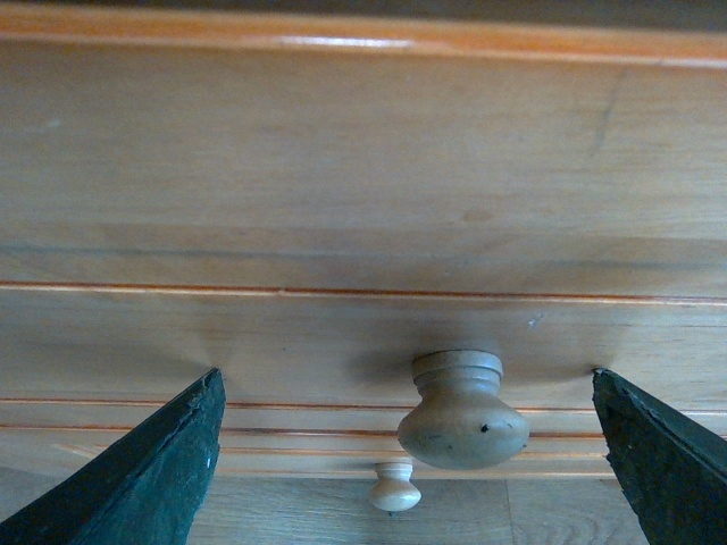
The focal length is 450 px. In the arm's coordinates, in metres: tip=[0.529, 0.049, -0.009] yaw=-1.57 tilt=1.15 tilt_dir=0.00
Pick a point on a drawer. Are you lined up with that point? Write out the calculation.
Drawer: at (228, 328)
Where the gripper would land, going straight down: (399, 379)
Offset right in the image ≈ -0.032 m
Offset up in the image ≈ -0.001 m
Image right, in the arm's axes = (cos(yaw), sin(yaw)) = (cos(-1.57), sin(-1.57)) = (0.001, -1.000)
Image up, in the arm's axes = (-sin(yaw), cos(yaw)) = (1.000, 0.001)
Move = offset right × image right + offset up × image up = -0.032 × (0.001, -1.000) + (-0.001) × (1.000, 0.001) = (-0.001, 0.032) m
Target = tip + move = (0.529, 0.049) + (-0.001, 0.032) = (0.528, 0.081) m
Length of the move = √((-0.001)² + 0.032²) = 0.032 m
Lined up (within 0.02 m)? 0.032 ≥ 0.02, so no
